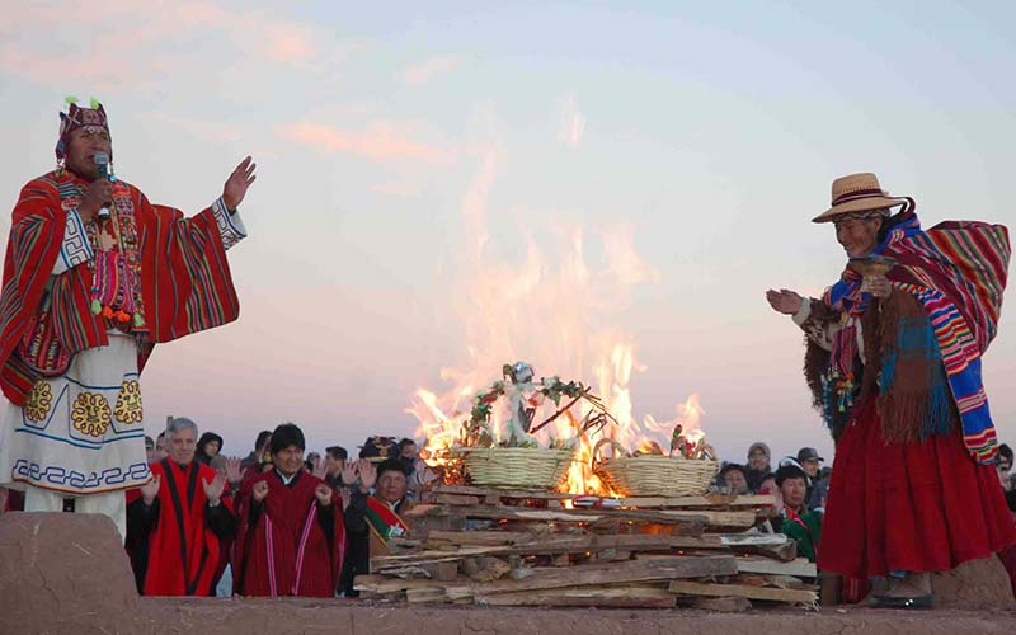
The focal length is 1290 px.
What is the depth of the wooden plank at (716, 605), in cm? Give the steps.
Edge pixels: (688, 604), (751, 604)
Real span ≈ 32.7 cm
Span in the image = 751 − 688 = 63 px
Depth = focal length × real span ÷ span in the image = 1290 × 32.7 ÷ 63 = 669.6 cm
